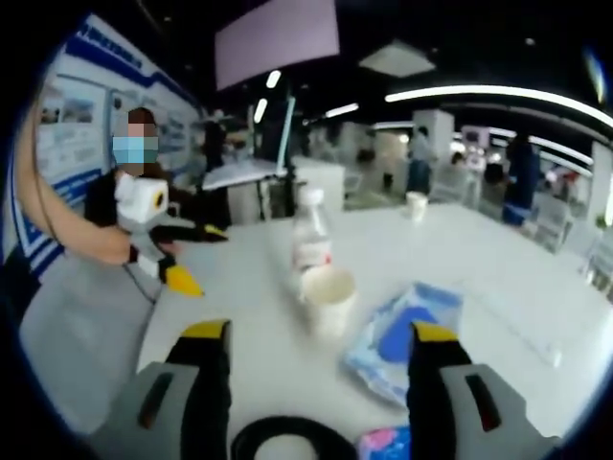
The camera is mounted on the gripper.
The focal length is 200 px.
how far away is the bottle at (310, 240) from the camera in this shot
25.8 cm
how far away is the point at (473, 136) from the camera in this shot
223.2 cm
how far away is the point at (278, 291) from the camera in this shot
33.5 cm
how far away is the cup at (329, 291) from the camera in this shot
27.0 cm
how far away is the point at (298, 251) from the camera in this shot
26.7 cm
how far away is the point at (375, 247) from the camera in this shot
47.5 cm
